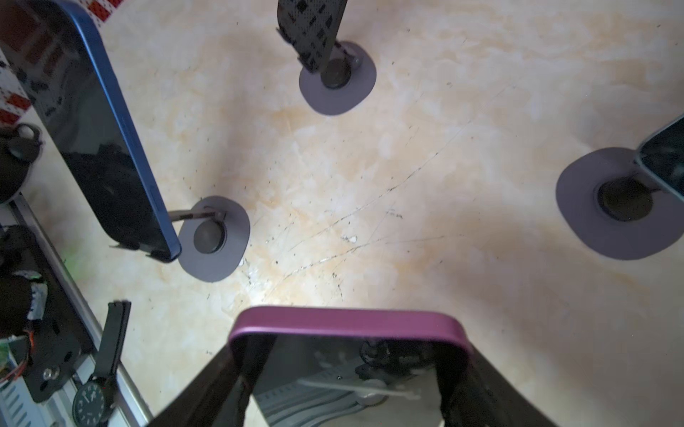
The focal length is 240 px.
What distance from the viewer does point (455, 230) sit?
211mm

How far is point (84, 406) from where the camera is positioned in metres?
0.23

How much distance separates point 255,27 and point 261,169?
0.18 meters

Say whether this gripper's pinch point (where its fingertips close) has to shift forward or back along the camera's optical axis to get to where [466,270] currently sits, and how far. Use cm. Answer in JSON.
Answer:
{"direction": "forward", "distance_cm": 10.9}

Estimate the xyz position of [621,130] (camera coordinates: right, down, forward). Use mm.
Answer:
(234, -62, 202)

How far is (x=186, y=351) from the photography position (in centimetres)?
23.6

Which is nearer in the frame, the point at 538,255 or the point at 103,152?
the point at 103,152

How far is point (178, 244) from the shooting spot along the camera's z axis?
0.18 m

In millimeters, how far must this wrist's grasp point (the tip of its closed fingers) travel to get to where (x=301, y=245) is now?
148

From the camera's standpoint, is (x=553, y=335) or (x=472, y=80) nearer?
(x=553, y=335)

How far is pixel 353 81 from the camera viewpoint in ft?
0.85

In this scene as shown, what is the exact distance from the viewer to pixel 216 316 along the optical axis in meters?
0.24

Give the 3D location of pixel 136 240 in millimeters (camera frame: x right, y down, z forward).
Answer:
(-161, 23, 183)

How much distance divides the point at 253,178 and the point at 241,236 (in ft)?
0.20

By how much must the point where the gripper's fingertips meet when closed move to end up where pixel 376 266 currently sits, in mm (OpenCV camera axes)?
(29, -1, 124)

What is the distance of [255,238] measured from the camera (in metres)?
0.25

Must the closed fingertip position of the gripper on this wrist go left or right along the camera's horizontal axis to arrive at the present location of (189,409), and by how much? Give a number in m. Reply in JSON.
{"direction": "left", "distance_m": 0.036}

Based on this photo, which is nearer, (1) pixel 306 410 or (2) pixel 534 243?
(1) pixel 306 410

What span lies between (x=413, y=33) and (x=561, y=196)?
0.21 m

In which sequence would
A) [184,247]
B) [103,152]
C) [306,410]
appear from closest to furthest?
[306,410] < [103,152] < [184,247]

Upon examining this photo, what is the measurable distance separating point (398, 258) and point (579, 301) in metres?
0.14

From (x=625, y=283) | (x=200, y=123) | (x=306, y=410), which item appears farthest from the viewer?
(x=200, y=123)

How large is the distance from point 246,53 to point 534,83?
12.57 inches

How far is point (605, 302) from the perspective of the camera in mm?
181

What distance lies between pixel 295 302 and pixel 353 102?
200mm

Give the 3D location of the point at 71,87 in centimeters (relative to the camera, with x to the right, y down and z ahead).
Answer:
(-14.6, -6.1, 12.7)

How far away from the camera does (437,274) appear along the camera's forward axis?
0.21 metres
